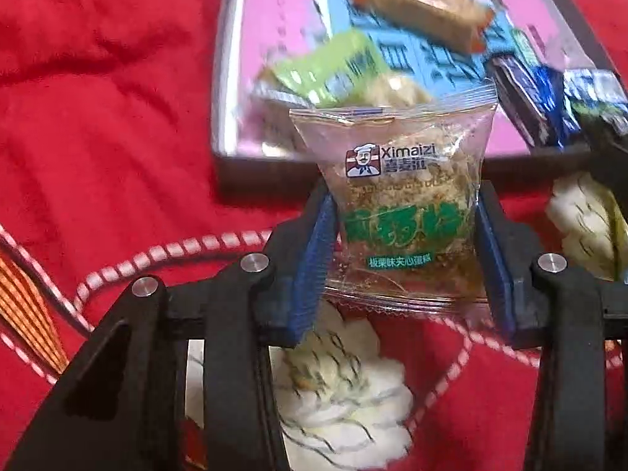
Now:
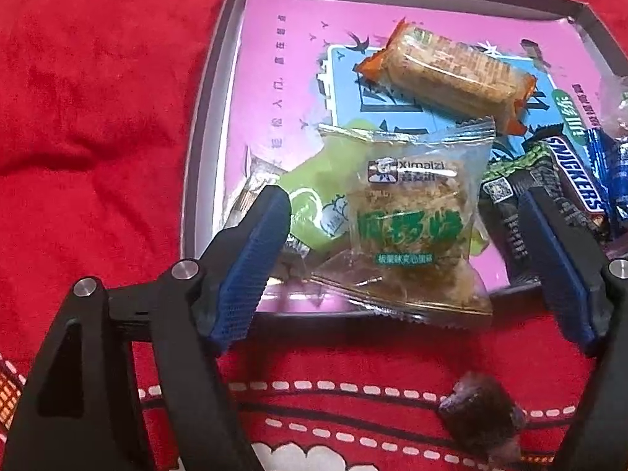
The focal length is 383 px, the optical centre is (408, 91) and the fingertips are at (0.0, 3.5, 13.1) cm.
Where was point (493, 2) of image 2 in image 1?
out of view
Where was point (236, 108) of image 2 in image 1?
[247, 20]
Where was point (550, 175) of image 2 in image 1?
[503, 82]
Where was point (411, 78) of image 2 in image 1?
[392, 4]
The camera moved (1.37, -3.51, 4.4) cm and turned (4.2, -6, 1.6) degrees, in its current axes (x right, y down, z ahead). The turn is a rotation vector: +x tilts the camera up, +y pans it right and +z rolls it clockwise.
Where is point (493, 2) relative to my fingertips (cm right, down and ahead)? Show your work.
Match in image 1: out of view, so can't triangulate
Estimated depth ≈ 31.3 cm
Right of the camera ≈ 7.2 cm
Down from the camera ≈ -7.5 cm
From the fingertips = (right, down, depth) - fingertips = (7.2, -7.5, 31.3) - (0.0, 3.5, 13.1) = (7.2, -11.0, 18.2) cm
Between the fingers? no
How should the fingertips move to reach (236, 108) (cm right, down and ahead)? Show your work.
Match in image 1: (247, 20)
Lens distortion: large, but it has little effect on this depth
Without the rotation = (247, 20) rotated by (-4.2, 6, -1.6) degrees = (292, 55)
Disparity in x = 292 - 236 = 56 px
Pixels from centre = 292 - 408 = -116 px
Depth = (focal length · move right - pixels from centre · move ahead) / disparity = (383 · 1.37 - (-116) · 4.4) / 56 = (524.71 - (-510.4)) / 56 = 1035.11 / 56 = 18.5 cm
Right of the camera ≈ -9.0 cm
Down from the camera ≈ 0.9 cm
From the fingertips = (right, down, depth) - fingertips = (-9.0, 0.9, 18.5) - (0.0, 3.5, 13.1) = (-9.0, -2.6, 5.4) cm
Between the fingers? no
